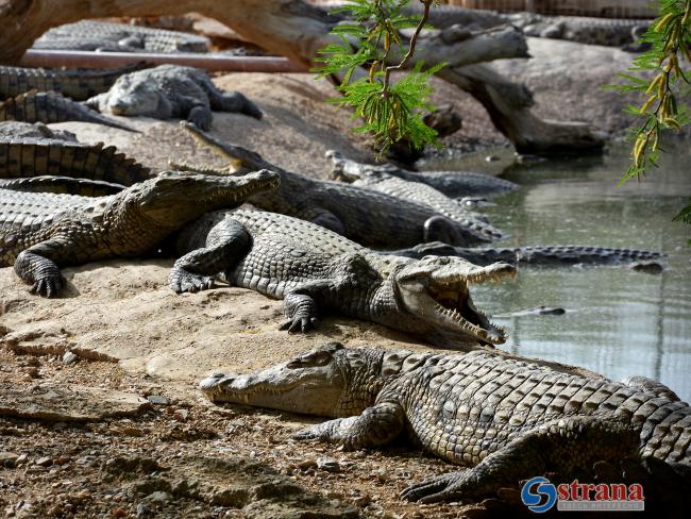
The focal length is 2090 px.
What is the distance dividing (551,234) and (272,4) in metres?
8.61

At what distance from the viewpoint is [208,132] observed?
2698 centimetres

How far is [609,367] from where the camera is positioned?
11781 mm

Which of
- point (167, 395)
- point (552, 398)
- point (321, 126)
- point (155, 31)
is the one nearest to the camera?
point (552, 398)

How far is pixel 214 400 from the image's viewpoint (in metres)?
9.44

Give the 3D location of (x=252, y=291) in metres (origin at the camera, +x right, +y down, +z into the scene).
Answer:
(-0.56, 0.20, 12.67)

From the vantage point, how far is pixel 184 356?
34.2ft

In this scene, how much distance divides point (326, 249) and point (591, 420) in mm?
5312

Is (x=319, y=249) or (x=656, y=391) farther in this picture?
(x=319, y=249)

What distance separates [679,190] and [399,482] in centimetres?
1956

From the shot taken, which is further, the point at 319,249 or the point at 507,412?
the point at 319,249

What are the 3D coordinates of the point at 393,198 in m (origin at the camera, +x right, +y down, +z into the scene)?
(0.49, -0.62, 21.20)

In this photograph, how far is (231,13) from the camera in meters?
28.3

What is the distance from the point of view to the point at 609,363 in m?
12.0

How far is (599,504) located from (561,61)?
120ft

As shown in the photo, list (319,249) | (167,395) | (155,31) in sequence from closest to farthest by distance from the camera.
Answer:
(167,395) < (319,249) < (155,31)

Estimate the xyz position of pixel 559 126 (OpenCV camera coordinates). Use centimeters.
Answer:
(351, -219, 3425)

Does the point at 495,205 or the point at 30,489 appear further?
the point at 495,205

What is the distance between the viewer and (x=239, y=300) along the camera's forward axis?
40.0 ft

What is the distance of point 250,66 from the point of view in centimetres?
3744

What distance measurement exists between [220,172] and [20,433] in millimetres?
11052

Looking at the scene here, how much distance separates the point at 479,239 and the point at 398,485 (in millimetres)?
12952

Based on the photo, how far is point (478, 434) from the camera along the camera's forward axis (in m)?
7.95
